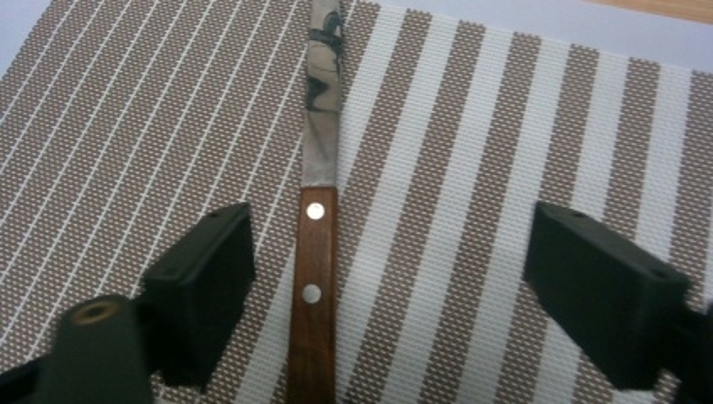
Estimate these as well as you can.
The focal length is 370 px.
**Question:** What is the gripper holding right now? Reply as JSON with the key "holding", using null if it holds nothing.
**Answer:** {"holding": null}

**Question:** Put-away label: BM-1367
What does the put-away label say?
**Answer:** The put-away label says BM-1367.

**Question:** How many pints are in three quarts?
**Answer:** Six pints

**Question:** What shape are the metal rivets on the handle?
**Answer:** The rivets are round.

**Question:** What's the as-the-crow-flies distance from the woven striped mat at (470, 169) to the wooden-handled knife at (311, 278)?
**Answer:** ~69 millimetres.

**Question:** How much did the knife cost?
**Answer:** I can't tell the knife's price from a photo.

